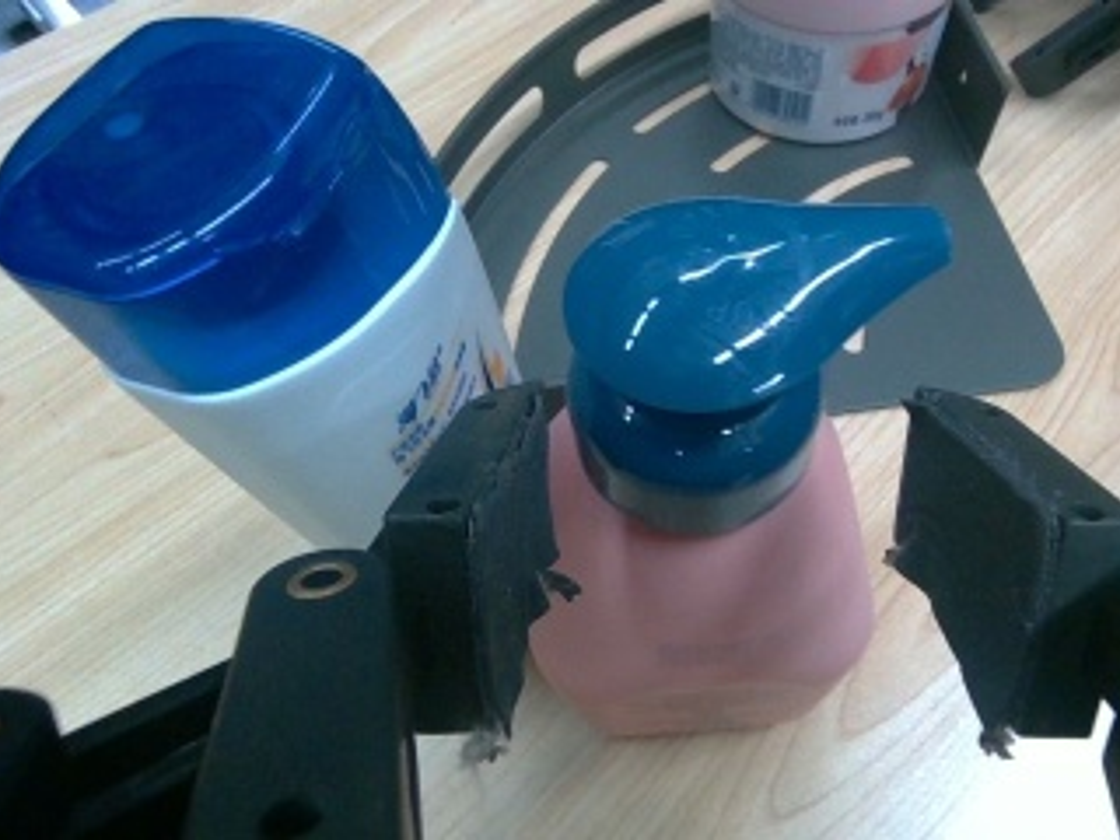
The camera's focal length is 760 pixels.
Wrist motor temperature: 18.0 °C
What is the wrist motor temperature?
The wrist motor temperature is 18.0 °C.
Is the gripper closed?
No, its jaws are open.
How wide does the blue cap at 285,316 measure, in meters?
About 0.043 m.
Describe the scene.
A black gripper is open around a pink pump bottle with a blue top on a light wood-grain surface. To the left stands a white bottle with a glossy blue cap. Behind them is a dark slotted rack holding a pink and white container with a printed label.
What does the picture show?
A gripper reaches around a pink pump bottle, with a white and blue bottle and a dark rack nearby.
